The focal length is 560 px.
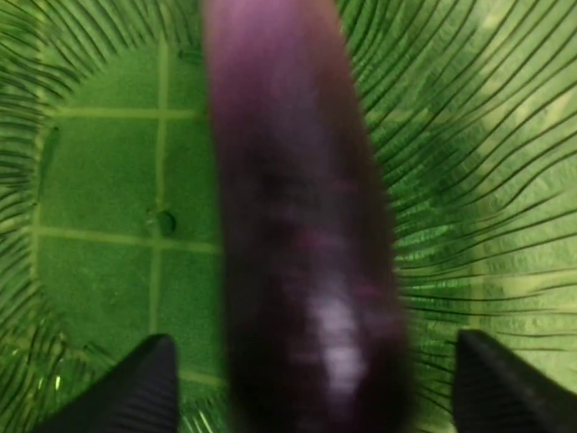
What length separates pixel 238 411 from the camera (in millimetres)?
149

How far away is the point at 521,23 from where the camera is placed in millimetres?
131

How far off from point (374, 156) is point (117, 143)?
0.277ft

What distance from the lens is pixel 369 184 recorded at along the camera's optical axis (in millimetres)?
143

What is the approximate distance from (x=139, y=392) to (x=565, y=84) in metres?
0.112

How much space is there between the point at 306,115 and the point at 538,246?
0.063 metres

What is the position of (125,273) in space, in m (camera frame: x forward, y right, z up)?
(0.181, -0.052, -0.019)

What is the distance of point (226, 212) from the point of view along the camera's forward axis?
14.9 centimetres

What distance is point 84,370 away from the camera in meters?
0.186

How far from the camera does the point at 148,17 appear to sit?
17.4cm

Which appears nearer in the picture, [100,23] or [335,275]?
[335,275]

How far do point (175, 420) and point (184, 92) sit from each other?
0.098 m

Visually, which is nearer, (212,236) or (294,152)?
(294,152)

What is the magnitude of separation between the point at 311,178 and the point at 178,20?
0.237ft

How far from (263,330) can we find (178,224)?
5.1 cm

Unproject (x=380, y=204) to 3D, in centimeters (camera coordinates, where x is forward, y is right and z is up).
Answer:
(14.5, 2.4, 0.3)

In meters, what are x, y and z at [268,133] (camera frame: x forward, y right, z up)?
(0.138, -0.005, 0.020)

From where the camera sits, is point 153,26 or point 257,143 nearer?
point 257,143

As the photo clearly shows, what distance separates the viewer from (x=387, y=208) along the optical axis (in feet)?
0.482

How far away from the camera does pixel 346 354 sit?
12.9 centimetres

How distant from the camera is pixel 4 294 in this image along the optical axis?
0.648 feet
